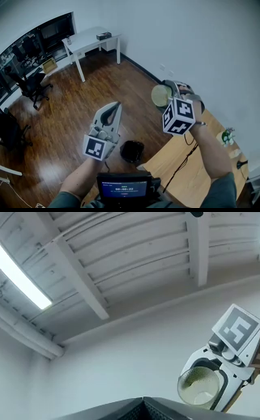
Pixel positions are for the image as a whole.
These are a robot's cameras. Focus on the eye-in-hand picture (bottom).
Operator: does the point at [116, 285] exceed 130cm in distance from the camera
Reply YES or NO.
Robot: YES
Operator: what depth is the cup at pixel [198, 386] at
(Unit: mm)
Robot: 203mm
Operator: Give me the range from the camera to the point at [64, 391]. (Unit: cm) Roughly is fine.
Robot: 154cm
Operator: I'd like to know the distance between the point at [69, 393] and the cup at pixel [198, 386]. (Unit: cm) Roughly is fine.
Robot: 192cm
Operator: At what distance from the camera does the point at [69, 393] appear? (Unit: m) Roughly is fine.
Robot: 1.49m
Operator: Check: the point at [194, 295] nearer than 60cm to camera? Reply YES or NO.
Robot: NO
